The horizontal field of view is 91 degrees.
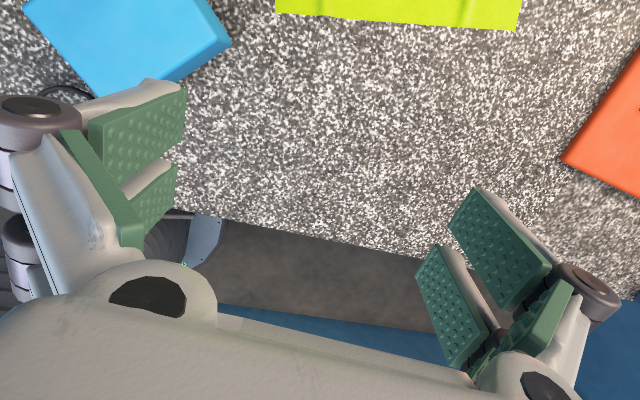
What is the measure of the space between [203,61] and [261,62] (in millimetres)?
106

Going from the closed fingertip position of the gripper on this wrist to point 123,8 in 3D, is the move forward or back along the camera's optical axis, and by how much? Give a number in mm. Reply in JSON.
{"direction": "forward", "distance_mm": 270}

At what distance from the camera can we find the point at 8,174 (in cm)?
6.2

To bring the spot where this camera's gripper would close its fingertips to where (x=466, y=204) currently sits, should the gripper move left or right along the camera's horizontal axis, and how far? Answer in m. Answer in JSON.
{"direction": "right", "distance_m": 0.059}

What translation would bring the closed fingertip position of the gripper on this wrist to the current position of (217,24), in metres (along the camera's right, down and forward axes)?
(-0.159, -0.272, 0.361)

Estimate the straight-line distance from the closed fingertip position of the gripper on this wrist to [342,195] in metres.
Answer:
0.595

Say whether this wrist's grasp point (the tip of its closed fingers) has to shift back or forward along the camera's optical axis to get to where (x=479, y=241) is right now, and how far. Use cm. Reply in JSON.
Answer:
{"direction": "back", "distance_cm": 1.7}

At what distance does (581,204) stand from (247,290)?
151.5cm

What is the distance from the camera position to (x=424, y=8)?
23.02 inches

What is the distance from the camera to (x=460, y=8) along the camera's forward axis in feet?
1.937

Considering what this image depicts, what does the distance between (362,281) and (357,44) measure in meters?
1.462

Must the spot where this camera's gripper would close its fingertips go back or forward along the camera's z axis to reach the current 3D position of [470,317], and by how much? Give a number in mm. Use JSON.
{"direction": "back", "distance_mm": 23}

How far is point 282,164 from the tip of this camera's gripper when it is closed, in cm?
55.6

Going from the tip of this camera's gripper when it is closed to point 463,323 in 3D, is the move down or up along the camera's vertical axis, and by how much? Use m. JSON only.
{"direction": "down", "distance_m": 0.044}

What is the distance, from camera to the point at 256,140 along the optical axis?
647 mm

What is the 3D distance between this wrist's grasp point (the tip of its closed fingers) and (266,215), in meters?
0.603

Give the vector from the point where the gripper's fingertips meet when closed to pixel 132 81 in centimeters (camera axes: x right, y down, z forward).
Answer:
(-25.8, -16.2, 30.5)

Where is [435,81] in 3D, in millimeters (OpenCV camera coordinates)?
(236, -242, 642)

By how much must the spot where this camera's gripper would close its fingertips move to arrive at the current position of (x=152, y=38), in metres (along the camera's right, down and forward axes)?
(-0.221, -0.212, 0.287)

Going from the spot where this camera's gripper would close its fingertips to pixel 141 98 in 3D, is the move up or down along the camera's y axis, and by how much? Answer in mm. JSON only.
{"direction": "up", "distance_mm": 26}
